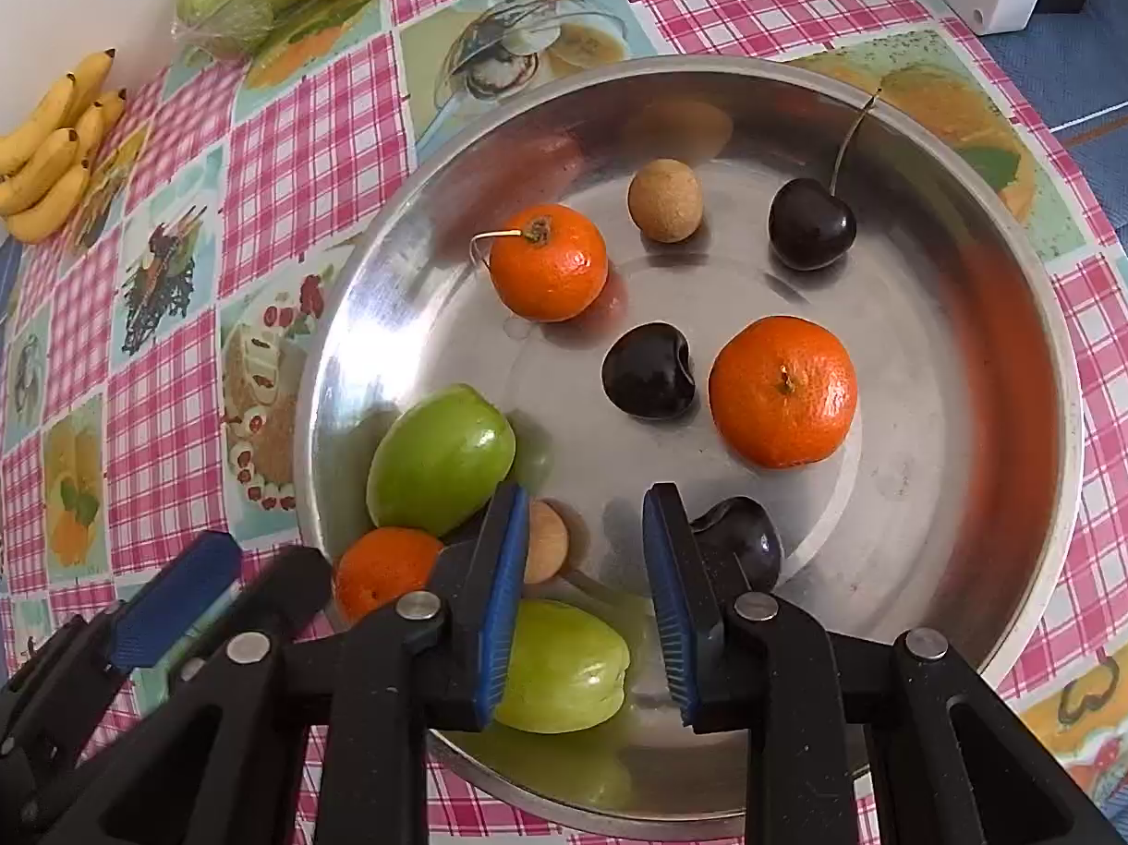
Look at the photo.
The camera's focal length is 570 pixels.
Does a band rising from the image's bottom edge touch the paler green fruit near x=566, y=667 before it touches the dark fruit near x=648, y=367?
yes

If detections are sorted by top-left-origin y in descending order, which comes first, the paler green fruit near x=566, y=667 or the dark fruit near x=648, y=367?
the paler green fruit

